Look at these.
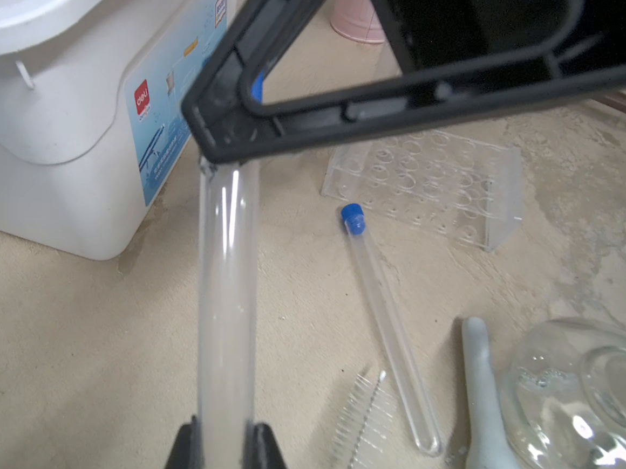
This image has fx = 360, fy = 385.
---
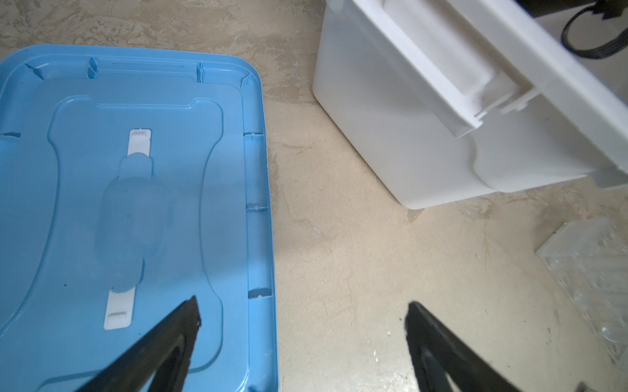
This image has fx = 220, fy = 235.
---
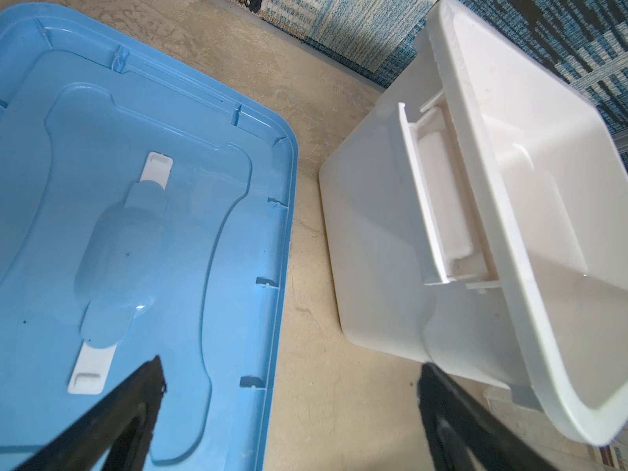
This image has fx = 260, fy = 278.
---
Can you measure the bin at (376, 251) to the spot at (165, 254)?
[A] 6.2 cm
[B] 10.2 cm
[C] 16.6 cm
C
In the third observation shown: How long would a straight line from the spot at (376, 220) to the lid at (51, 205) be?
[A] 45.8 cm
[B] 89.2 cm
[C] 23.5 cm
C
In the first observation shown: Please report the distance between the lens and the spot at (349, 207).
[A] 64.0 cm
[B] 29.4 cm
B
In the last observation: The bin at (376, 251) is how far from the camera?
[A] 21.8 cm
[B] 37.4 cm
A
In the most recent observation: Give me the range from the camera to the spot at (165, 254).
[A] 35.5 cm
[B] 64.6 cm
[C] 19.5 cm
C
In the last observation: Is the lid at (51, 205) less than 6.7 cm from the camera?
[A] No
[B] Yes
A
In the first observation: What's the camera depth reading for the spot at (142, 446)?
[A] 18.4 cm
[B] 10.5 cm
A
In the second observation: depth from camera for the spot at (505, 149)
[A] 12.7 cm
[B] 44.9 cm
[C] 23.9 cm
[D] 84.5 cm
A
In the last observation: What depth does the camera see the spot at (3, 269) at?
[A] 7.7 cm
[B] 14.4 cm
B
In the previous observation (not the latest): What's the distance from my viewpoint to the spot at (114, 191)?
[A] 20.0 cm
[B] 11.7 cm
A
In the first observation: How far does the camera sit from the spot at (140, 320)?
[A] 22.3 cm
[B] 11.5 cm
A
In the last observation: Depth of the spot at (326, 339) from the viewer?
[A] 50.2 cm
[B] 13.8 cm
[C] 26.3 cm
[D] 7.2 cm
C
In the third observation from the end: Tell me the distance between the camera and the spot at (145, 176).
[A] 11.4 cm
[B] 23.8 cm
B
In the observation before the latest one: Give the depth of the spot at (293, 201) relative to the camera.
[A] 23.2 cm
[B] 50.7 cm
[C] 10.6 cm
A
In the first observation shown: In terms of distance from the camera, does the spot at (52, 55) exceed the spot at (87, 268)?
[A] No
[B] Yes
A
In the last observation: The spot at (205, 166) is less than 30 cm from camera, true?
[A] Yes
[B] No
A
